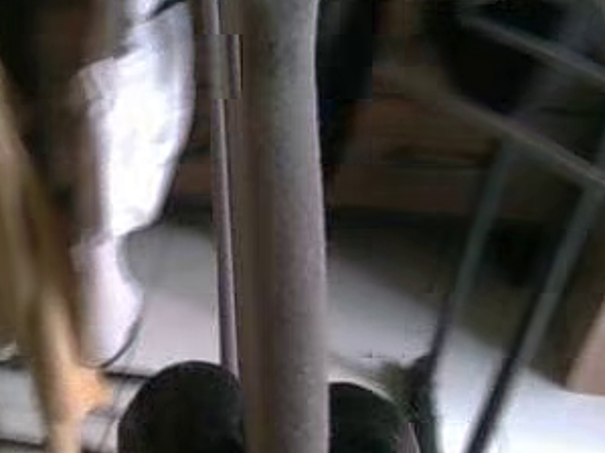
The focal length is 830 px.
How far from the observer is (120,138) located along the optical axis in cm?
58.8

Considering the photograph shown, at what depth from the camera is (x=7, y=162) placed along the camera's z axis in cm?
59.0

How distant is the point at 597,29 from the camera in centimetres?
60.6

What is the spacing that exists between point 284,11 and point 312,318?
0.021m

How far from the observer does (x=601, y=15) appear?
1.958 ft

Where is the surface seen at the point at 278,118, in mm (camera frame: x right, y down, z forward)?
(-2, -7, 58)

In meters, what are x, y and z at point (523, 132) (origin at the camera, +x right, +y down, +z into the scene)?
(0.167, -0.070, 0.673)

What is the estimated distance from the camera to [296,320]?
0.057 m

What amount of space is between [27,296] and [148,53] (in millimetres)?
203

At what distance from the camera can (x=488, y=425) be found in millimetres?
837

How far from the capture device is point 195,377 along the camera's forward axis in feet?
0.280

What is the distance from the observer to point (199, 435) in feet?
0.239

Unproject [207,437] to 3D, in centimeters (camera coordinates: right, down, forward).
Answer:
(-0.9, 1.9, 7.3)

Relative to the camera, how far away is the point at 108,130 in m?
0.571
